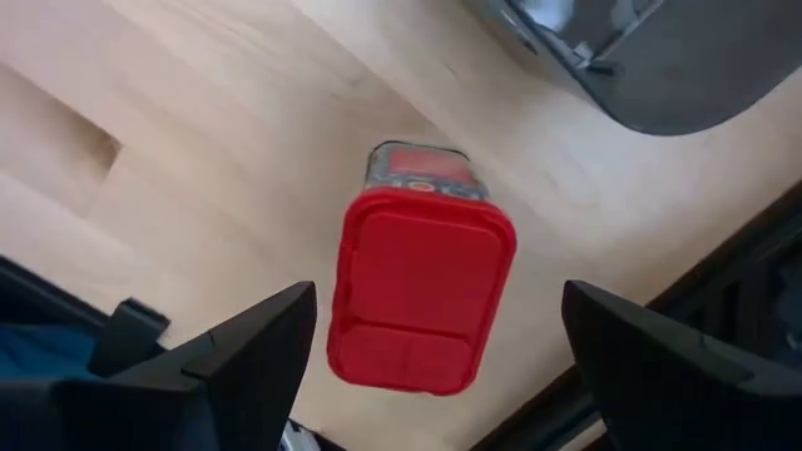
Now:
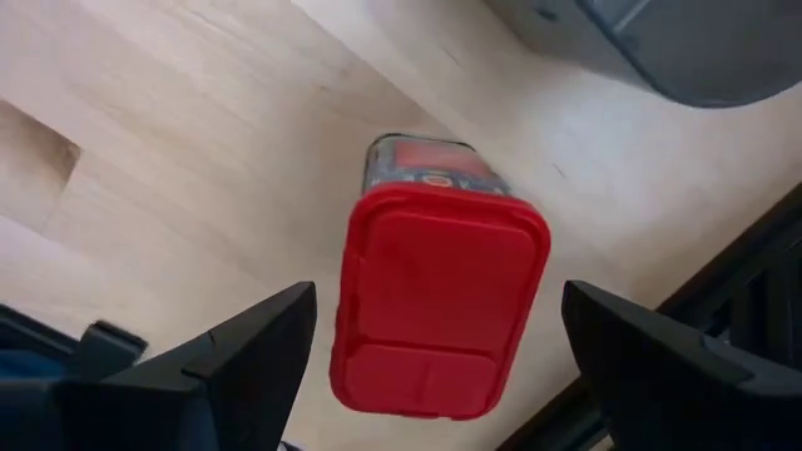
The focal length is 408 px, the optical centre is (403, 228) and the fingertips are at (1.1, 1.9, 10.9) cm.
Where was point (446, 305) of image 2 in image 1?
[427, 293]
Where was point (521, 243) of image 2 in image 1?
[490, 242]
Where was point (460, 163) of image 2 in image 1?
[447, 171]
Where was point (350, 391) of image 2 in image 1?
[344, 365]
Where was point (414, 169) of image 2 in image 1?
[403, 176]
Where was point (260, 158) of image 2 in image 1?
[274, 156]
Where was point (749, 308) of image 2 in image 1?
[721, 313]
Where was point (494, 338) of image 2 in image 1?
[468, 323]
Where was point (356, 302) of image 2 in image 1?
[349, 288]
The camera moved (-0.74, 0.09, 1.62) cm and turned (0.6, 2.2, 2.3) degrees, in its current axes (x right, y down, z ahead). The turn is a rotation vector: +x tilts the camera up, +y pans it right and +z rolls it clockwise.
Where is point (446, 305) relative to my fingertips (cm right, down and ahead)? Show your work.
Match in image 1: (427, 293)
Lens distortion: small
Without the rotation = (427, 293) rotated by (-0.6, -2.2, -2.3) degrees = (414, 297)
Parallax in x = 414 - 446 = -32 px
Pixels from centre = 414 - 403 = 11 px
Depth = (focal length * move right - pixels from centre * move ahead) / parallax = (408 * (-0.74) - 11 * 1.62) / (-32) = (-301.92 - 17.82) / (-32) = -319.74 / (-32) = 10.0 cm
Right of the camera = (x - centre x) * depth / focal length = (446 - 403) * 10.0 / 408 = 1.1 cm
Down from the camera = (y - centre y) * depth / focal length = (305 - 228) * 10.0 / 408 = 1.9 cm
From the fingertips = (right, down, depth) - fingertips = (1.1, 1.9, 10.0) - (1.1, 1.9, 10.9) = (0.0, 0.0, -0.9) cm
Between the fingers? yes
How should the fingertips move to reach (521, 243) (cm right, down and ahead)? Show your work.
Match in image 1: (490, 242)
Lens distortion: small
Without the rotation = (490, 242) rotated by (-0.6, -2.2, -2.3) degrees = (474, 243)
Parallax in x = 474 - 521 = -47 px
Pixels from centre = 474 - 403 = 71 px
Depth = (focal length * move right - pixels from centre * move ahead) / parallax = (408 * (-0.74) - 71 * 1.62) / (-47) = (-301.92 - 115.02) / (-47) = -416.94 / (-47) = 8.9 cm
Right of the camera = (x - centre x) * depth / focal length = (521 - 403) * 8.9 / 408 = 2.6 cm
Down from the camera = (y - centre y) * depth / focal length = (243 - 228) * 8.9 / 408 = 0.3 cm
From the fingertips = (right, down, depth) - fingertips = (2.6, 0.3, 8.9) - (1.1, 1.9, 10.9) = (1.5, -1.6, -2.0) cm
Between the fingers? no
